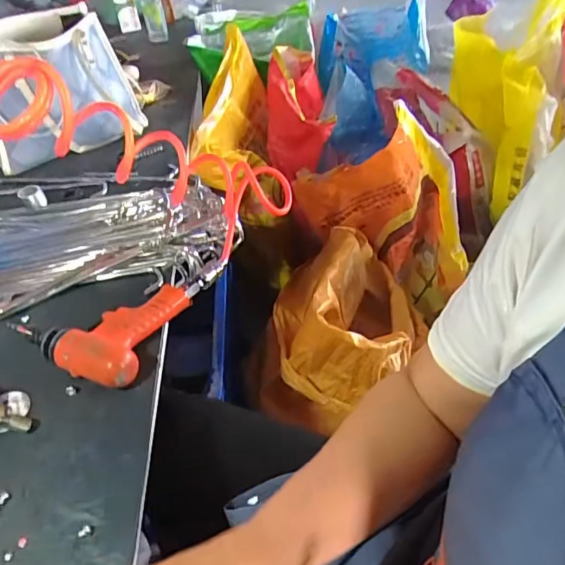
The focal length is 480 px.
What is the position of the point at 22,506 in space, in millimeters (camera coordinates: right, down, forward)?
(-218, 188, 407)

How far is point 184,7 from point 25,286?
1151 mm

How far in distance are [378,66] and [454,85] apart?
183 millimetres

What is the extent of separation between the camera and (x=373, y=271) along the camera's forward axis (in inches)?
43.20

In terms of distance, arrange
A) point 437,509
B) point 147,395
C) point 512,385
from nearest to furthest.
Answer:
point 512,385, point 437,509, point 147,395

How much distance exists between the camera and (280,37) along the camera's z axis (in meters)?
1.219

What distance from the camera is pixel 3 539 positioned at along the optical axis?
387mm

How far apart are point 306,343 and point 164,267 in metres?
0.236

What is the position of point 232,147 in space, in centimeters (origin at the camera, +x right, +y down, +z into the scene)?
(-10.7, -28.8, 103.0)

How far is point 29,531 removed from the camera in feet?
1.284

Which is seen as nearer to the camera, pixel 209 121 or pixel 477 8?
pixel 209 121

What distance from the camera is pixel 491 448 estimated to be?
0.906ft

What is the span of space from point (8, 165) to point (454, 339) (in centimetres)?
83.9

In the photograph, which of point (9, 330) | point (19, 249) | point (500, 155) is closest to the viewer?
point (9, 330)

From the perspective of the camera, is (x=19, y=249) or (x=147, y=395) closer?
(x=147, y=395)

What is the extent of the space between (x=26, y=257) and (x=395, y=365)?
54.3 centimetres

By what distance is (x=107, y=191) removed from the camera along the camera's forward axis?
796 mm

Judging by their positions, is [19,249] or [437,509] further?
[19,249]

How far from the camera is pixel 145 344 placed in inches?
20.27

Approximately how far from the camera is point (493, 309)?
0.295 meters

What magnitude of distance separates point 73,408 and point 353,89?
972mm

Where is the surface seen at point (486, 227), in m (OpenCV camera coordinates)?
(0.534, -0.145, 1.270)

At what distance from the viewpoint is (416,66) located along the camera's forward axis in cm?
124.0
